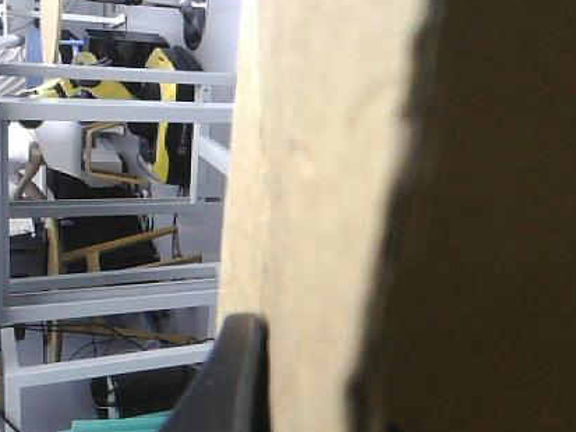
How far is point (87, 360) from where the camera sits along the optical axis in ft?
5.921

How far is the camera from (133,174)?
3881mm

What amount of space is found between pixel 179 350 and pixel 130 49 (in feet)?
7.261

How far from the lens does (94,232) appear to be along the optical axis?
11.111ft

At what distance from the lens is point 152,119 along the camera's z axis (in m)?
1.692

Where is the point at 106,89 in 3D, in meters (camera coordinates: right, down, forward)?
(-0.785, -0.548, 2.943)

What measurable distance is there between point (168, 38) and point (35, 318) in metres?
2.153

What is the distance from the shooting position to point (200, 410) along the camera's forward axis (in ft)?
0.282

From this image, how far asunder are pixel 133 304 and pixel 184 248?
59.41 inches

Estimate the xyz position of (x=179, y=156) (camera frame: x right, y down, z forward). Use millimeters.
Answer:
(-488, -266, 3065)

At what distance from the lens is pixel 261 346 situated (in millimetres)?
104

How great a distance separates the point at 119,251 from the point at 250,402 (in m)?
3.461

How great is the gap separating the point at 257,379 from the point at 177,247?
3.332 metres

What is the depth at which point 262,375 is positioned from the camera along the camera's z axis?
98 mm

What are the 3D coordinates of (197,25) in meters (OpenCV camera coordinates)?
(-0.412, -0.867, 3.086)

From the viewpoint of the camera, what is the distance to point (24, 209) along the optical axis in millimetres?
2424

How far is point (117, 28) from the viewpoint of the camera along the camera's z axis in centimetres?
409.0

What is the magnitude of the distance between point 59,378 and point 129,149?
2338 millimetres
